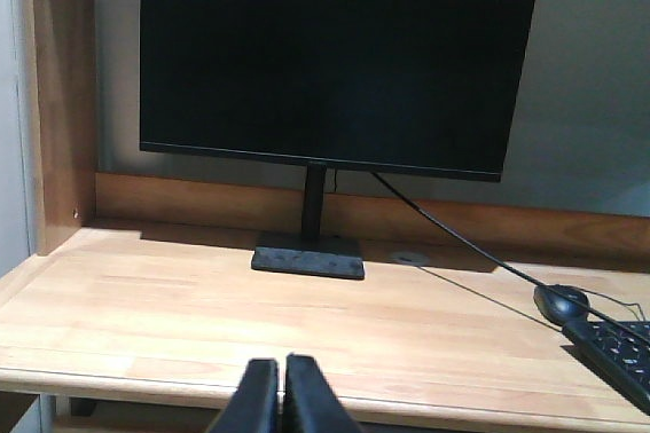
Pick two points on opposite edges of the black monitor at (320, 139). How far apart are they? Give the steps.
True size ~ 54.6 cm
Edge pixels: (140, 139), (508, 139)
Size in pixels = 508 - 140 = 368 px
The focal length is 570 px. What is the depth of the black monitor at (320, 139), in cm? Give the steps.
Distance from the camera = focal length * true size / size in pixels = 570 * 54.6 / 368 = 84.6 cm
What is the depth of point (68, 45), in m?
0.827
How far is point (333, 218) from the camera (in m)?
1.029
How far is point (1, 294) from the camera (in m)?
0.693
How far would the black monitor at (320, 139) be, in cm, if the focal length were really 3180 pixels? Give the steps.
Distance from the camera = focal length * true size / size in pixels = 3180 * 54.6 / 368 = 471.8 cm
